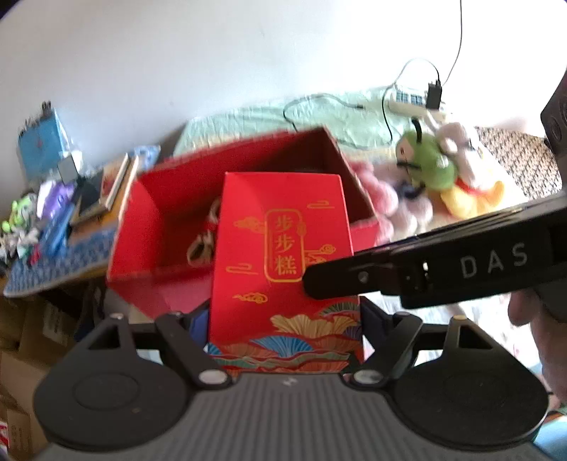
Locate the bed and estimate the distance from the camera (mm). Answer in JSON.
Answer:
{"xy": [318, 110], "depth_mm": 608}

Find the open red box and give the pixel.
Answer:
(248, 166)

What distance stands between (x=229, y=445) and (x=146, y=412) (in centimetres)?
2.1

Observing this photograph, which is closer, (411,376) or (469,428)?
(469,428)

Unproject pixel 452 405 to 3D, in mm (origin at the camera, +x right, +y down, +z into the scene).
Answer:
(39, 40, 44)

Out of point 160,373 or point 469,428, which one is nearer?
point 469,428

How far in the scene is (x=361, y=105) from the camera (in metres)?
0.599

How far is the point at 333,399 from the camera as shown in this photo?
53mm

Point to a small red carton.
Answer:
[283, 255]

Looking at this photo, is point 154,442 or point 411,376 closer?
point 154,442

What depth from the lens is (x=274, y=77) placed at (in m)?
0.599

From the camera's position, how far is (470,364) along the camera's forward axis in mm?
55

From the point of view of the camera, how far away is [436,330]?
82 millimetres

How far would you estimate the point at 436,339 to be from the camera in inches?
3.19

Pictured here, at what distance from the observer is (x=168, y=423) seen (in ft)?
0.137

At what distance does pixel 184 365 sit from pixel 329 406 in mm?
40

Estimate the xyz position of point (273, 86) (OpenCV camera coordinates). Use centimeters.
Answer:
(-4.4, -40.6, 62.0)

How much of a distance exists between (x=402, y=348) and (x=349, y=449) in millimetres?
42

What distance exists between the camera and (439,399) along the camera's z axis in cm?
4.7
